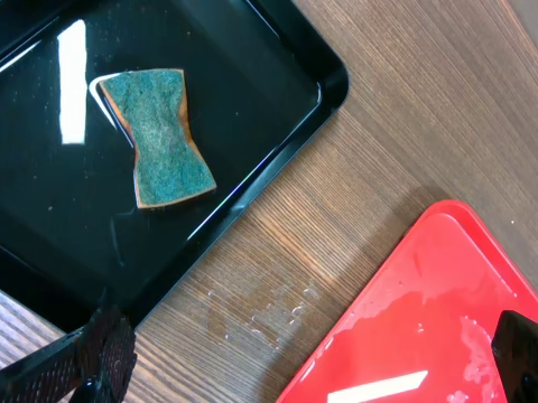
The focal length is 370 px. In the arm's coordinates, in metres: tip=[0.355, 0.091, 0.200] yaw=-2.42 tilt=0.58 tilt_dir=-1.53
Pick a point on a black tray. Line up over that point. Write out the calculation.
Black tray: at (57, 239)
Spot straight below the gripper: (214, 244)
Error right in the image ≈ -0.103 m
Error up in the image ≈ 0.005 m
Image right, in the arm's axes = (cos(yaw), sin(yaw)) = (cos(-2.42), sin(-2.42)) = (-0.751, -0.661)
Image up, in the arm's axes = (-sin(yaw), cos(yaw)) = (0.661, -0.751)
Move = error right × image right + error up × image up = -0.103 × (-0.751, -0.661) + 0.005 × (0.661, -0.751) = (0.081, 0.064) m
Goal = tip + move = (0.355, 0.091) + (0.081, 0.064) = (0.436, 0.155) m
Length of the move = √(0.081² + 0.064²) = 0.103 m
Lined up already (within 0.02 m)? 0.103 ≥ 0.02, so no
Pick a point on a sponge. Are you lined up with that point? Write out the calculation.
Sponge: at (145, 94)
Spot straight below the gripper: (214, 244)
Error right in the image ≈ -0.046 m
Error up in the image ≈ 0.102 m
Image right, in the arm's axes = (cos(yaw), sin(yaw)) = (cos(-2.42), sin(-2.42)) = (-0.751, -0.661)
Image up, in the arm's axes = (-sin(yaw), cos(yaw)) = (0.661, -0.751)
Move = error right × image right + error up × image up = -0.046 × (-0.751, -0.661) + 0.102 × (0.661, -0.751) = (0.102, -0.046) m
Goal = tip + move = (0.355, 0.091) + (0.102, -0.046) = (0.457, 0.045) m
Length of the move = √(0.102² + (-0.046)²) = 0.112 m
Lined up (within 0.02 m)? 0.112 ≥ 0.02, so no
